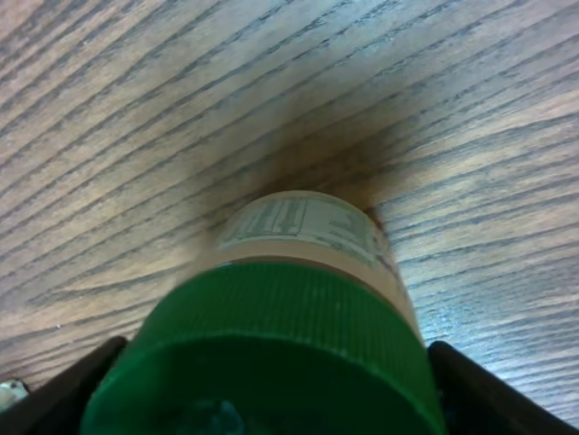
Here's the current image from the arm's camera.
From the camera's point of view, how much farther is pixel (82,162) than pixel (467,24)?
0.027 meters.
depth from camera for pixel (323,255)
0.086 meters.
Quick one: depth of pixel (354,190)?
0.133 meters.
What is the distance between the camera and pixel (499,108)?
0.120 meters.
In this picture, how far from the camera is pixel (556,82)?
0.117 meters.
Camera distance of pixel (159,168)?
0.139 meters.
